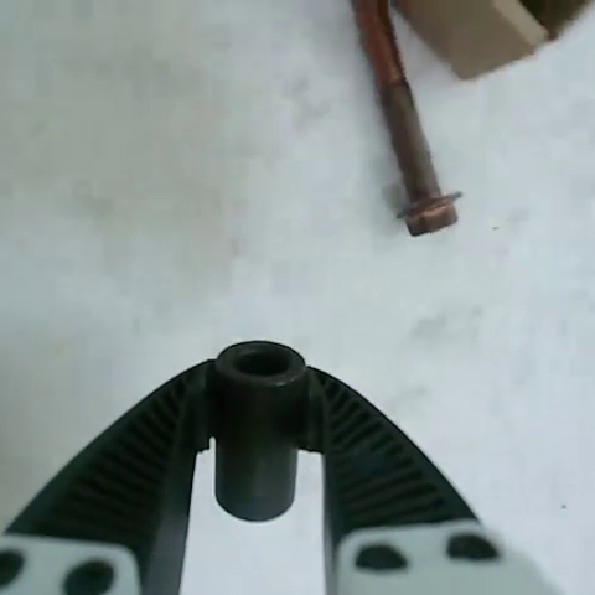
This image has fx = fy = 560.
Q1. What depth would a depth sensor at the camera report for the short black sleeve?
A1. 120 mm

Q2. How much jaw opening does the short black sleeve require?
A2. 19 mm

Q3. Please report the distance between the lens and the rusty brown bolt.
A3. 174 mm

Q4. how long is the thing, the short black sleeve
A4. 40 mm

